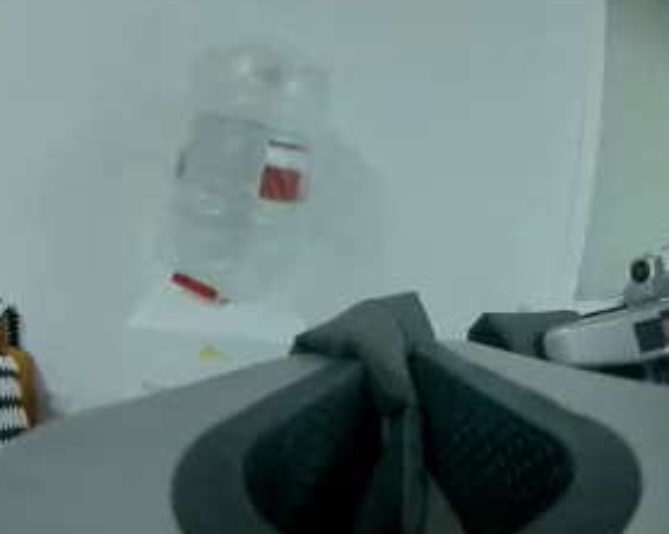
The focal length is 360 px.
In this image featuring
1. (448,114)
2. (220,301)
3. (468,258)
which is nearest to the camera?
(220,301)

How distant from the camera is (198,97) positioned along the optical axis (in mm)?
548

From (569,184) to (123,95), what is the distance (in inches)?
52.87

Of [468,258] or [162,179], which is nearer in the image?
[162,179]

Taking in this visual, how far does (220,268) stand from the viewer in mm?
621

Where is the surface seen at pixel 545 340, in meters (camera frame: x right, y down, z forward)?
(0.127, 0.051, 0.208)

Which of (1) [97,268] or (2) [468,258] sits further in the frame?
(2) [468,258]

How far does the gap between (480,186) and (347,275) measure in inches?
17.96

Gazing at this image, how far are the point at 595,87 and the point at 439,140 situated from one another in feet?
2.365

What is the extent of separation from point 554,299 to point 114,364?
132.2 centimetres

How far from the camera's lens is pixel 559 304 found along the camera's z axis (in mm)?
1149

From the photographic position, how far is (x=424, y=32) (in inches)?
32.41

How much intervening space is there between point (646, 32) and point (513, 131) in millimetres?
1316

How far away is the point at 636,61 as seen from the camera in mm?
1197

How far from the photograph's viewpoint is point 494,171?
0.969 metres

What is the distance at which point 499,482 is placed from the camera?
0.250 ft

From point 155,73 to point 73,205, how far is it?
1.210ft

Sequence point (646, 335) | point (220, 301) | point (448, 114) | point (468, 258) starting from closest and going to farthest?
point (646, 335) → point (220, 301) → point (448, 114) → point (468, 258)

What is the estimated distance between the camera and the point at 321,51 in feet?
2.602

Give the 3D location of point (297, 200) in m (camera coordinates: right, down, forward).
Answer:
(-0.068, -0.115, 0.639)

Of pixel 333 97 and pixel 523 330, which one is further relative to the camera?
pixel 333 97

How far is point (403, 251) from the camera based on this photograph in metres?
0.967

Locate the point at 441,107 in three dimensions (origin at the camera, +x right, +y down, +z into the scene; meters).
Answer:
(0.290, -0.430, 0.888)
